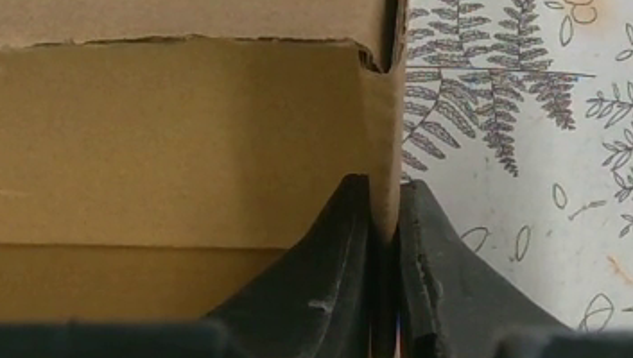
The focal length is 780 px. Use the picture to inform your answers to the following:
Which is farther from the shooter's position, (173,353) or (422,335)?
(422,335)

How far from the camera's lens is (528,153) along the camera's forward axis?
0.20 m

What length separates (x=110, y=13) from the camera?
103mm

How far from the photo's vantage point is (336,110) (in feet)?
0.52

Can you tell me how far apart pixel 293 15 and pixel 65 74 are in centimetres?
7.6

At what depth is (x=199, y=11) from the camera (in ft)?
0.34

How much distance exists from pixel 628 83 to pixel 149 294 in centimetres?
13.0

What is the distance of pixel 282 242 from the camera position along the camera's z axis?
182 millimetres

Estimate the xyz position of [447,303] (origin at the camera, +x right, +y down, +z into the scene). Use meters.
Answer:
(0.015, 0.014, 0.087)

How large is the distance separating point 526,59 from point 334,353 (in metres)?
0.15

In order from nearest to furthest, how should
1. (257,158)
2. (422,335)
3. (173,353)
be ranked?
(173,353) → (422,335) → (257,158)

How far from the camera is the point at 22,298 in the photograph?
0.18 meters

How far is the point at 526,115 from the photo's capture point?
19.7 cm

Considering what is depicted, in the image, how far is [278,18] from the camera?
0.332 feet

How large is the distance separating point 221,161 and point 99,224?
0.116ft

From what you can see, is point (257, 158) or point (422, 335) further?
point (257, 158)

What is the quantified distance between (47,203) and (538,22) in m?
0.13

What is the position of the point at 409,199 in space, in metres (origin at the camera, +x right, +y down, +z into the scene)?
(0.016, 0.003, 0.132)

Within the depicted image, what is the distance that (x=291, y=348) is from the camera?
0.08 metres

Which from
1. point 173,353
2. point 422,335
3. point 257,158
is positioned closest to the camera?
point 173,353

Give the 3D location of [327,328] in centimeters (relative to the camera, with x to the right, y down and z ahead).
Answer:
(0.1, 1.5, 8.0)

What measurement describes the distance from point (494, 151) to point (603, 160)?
2.8 centimetres
